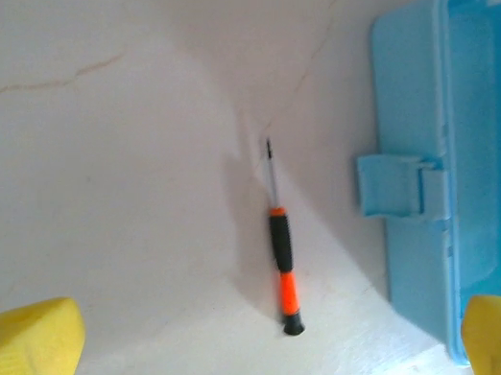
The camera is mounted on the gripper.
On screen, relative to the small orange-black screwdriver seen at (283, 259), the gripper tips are lower.
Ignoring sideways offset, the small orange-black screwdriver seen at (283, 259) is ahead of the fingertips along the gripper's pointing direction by 6 inches.
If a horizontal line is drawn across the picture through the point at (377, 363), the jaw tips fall above it.
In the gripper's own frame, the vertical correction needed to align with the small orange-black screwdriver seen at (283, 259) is 4 inches down.
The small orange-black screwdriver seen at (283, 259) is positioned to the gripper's right.
